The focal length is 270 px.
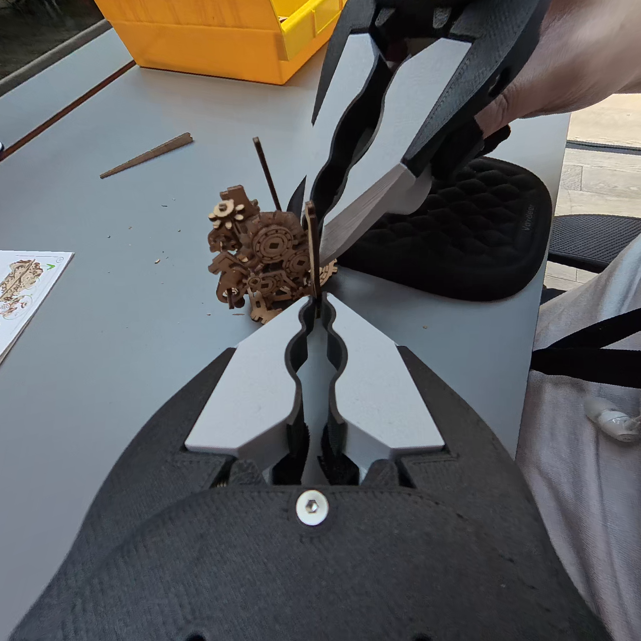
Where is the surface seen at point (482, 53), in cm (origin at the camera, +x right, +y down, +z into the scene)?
(5.5, -9.1, 9.1)

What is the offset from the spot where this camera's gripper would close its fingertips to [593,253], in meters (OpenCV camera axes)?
(0.314, -0.062, 0.156)

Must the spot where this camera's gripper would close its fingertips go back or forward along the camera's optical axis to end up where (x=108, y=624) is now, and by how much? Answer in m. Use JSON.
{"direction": "back", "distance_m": 0.115}

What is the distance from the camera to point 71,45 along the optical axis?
305.2 cm

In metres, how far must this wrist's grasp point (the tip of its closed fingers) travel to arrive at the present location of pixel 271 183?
0.07

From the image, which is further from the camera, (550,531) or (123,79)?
(123,79)

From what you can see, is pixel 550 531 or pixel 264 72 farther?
pixel 264 72

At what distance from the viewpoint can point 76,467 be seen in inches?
6.13

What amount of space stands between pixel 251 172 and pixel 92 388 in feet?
0.73

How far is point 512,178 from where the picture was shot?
0.19 m

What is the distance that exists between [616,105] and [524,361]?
221.1 centimetres

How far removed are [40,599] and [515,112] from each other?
219 millimetres

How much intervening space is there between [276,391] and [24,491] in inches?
7.41

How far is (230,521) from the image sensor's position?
48mm

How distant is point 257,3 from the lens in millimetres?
264

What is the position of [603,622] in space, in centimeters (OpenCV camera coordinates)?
(11.4, 12.1, 10.8)

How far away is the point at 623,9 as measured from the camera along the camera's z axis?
0.11 meters

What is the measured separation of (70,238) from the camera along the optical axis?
0.25m

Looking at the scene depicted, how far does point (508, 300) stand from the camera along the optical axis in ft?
0.56

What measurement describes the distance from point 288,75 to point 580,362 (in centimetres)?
41.1

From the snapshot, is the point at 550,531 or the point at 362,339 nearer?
the point at 362,339

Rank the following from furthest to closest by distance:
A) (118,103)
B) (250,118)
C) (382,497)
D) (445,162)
(118,103) → (250,118) → (445,162) → (382,497)

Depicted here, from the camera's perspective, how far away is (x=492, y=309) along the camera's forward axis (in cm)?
17.0

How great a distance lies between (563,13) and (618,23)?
2.4 centimetres

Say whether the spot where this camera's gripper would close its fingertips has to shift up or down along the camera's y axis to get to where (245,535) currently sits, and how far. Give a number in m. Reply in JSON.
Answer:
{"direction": "down", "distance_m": 0.052}

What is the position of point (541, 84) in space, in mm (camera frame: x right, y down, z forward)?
(100, -107, 122)

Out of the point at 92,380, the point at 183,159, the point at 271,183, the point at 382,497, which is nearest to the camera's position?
the point at 382,497
